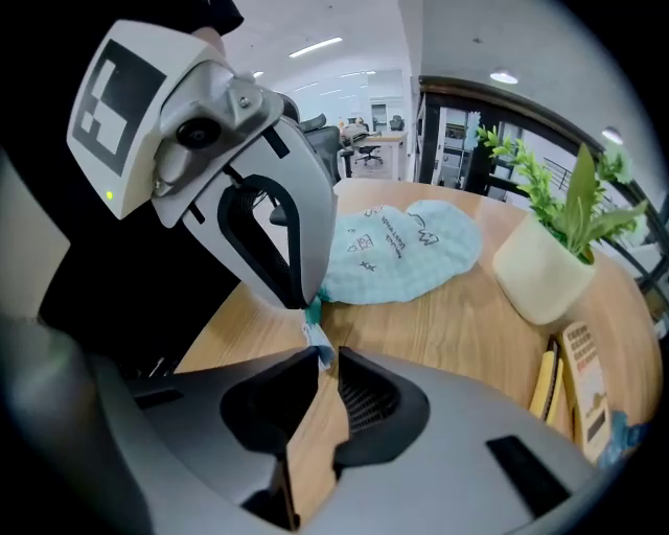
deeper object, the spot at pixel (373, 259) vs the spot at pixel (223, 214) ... spot at pixel (373, 259)
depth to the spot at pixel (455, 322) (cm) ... 11.3
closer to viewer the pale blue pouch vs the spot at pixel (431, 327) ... spot at pixel (431, 327)
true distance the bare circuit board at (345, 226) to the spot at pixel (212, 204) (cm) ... not in this picture
